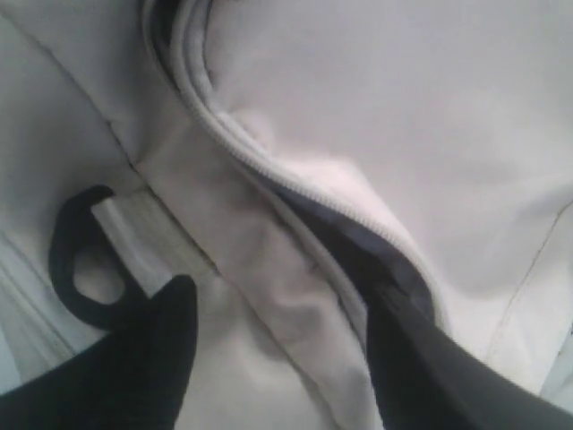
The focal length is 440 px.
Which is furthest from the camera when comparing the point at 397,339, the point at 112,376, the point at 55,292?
the point at 55,292

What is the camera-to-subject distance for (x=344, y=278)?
14.6 centimetres

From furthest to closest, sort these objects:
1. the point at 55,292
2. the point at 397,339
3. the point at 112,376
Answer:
the point at 55,292 > the point at 397,339 > the point at 112,376

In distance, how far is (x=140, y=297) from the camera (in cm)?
13.9

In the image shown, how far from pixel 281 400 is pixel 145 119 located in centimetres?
10.0

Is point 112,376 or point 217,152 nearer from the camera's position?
point 112,376

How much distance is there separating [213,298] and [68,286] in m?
0.044

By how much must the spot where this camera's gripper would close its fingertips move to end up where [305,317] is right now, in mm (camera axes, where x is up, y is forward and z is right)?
(-8, 23, 7)

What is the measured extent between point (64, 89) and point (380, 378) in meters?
0.121

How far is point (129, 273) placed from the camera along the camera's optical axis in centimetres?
13.9

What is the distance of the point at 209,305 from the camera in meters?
0.148

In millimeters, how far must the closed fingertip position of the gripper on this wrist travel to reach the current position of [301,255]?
32

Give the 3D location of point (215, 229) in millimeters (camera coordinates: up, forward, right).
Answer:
(-11, 150, -24)

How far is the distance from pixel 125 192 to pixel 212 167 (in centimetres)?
2.9

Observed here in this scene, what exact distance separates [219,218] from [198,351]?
0.143 feet

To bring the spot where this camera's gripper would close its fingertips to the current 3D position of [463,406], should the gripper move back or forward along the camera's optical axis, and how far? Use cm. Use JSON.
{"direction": "back", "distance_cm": 5.3}

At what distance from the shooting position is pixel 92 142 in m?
0.141

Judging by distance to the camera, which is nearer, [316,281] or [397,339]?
[397,339]

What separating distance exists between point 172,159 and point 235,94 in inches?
1.19

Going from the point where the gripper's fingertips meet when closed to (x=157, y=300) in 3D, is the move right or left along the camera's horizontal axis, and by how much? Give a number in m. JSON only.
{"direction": "left", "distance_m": 0.028}

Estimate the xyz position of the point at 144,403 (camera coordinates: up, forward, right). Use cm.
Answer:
(-3.6, 7.8, -2.5)

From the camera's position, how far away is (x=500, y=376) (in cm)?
7.6

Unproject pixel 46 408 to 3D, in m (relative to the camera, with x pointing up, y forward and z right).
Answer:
(-0.029, 0.060, -0.032)

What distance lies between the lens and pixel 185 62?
0.134m

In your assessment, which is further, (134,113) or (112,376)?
(134,113)

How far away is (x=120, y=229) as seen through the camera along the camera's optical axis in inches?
5.53

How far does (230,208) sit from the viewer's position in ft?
0.491
